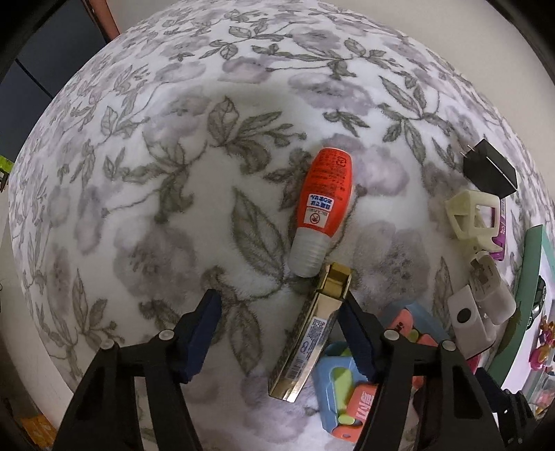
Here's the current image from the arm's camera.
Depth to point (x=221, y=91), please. It's 0.148 m away.
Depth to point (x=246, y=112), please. It's 0.143 m away.
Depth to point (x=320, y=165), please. It's 0.117 m away.
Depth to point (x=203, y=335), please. It's 0.084 m away.
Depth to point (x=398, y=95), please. It's 0.148 m away.
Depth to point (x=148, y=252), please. It's 0.125 m away.
